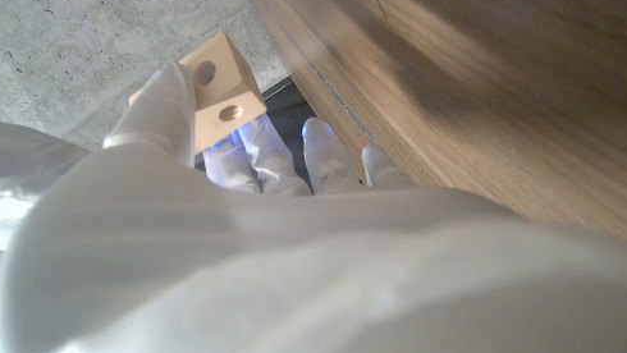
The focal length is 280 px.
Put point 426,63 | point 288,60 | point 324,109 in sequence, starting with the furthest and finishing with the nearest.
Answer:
1. point 288,60
2. point 324,109
3. point 426,63

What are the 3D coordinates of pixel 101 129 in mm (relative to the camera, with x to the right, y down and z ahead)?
(-628, -127, 769)

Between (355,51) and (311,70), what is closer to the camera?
(355,51)

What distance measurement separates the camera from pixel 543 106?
0.12 metres

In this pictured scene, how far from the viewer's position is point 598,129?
10.9 centimetres

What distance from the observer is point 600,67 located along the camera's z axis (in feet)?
0.32

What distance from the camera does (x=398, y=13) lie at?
175mm

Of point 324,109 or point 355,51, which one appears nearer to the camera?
point 355,51

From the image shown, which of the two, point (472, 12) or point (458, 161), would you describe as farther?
point (458, 161)

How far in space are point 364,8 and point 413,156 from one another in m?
0.13

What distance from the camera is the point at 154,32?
2.203ft

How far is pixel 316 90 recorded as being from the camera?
0.56 metres

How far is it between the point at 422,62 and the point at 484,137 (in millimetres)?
53

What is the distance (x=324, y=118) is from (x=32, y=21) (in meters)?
0.67

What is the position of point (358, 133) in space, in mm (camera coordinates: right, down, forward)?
(63, -58, 426)

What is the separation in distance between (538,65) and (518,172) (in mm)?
59

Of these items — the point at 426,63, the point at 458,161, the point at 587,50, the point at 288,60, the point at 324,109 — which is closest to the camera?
the point at 587,50

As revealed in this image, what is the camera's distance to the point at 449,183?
23.9 centimetres

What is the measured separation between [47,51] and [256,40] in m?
0.51

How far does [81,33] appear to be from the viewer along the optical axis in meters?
0.60

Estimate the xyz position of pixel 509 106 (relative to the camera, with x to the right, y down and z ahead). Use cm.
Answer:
(8.7, -2.9, 13.9)

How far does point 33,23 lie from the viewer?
1.797 ft
